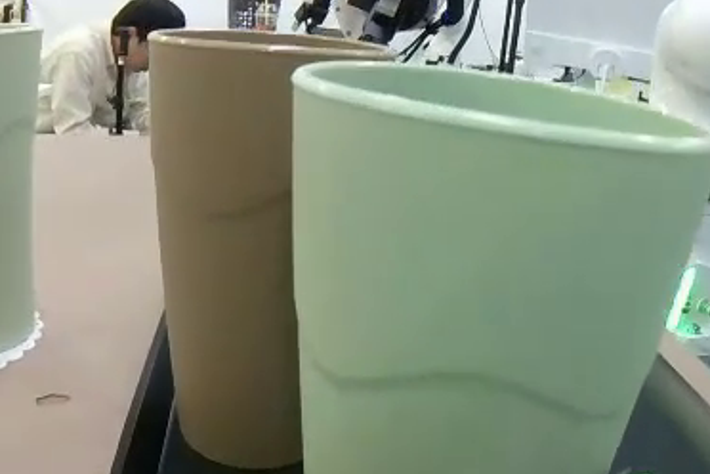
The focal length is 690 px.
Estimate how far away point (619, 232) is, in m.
0.101
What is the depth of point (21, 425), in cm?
25.4
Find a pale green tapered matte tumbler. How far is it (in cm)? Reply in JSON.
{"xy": [493, 226], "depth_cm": 9.8}
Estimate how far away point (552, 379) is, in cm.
11.0
